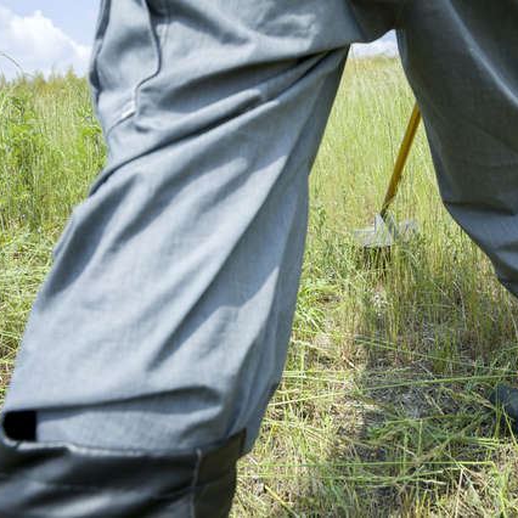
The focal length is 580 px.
**Question:** Before I go further, how long is the metal tool head in metres?
**Answer:** About 0.21 m.

**Question:** how far is the yellow tool handle at pixel (401, 158) from the metal tool head at pixel (383, 232) in real life
Report lengths in metres.
**Answer:** About 0.25 m.

